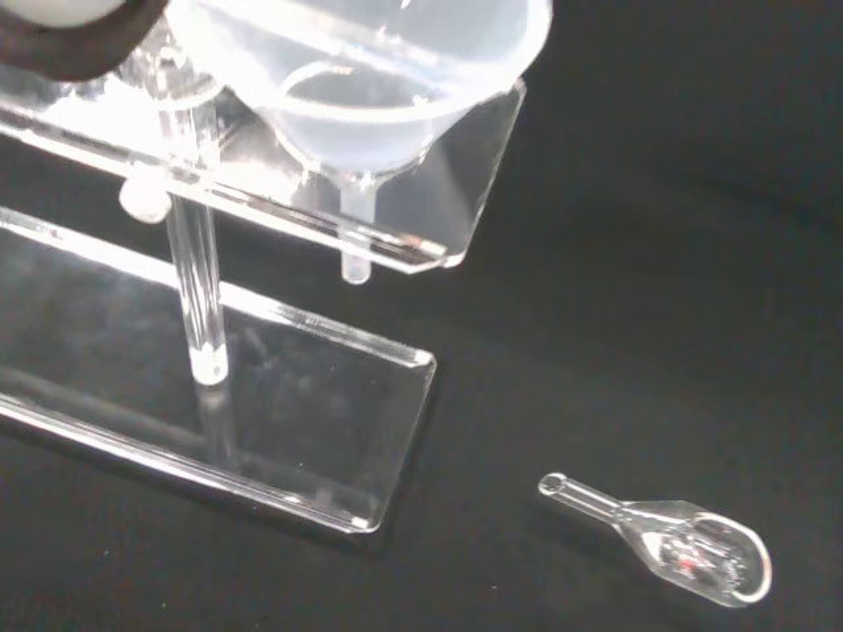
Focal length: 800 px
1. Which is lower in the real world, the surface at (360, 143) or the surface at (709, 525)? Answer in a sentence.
It's the surface at (709, 525).
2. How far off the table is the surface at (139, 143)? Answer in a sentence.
Its height is 18.5 cm.
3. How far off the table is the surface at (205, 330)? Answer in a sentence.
It's 4.8 cm up.
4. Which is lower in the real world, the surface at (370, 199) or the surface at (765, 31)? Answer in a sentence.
It's the surface at (765, 31).
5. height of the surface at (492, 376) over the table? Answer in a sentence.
It's 0.0 cm up.
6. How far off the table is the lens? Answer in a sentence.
The camera is at 35.3 cm.
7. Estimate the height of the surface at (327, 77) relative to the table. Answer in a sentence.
It's 18.7 cm up.
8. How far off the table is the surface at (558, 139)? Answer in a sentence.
Its height is 0.0 cm.
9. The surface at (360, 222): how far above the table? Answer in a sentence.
Its height is 18.7 cm.
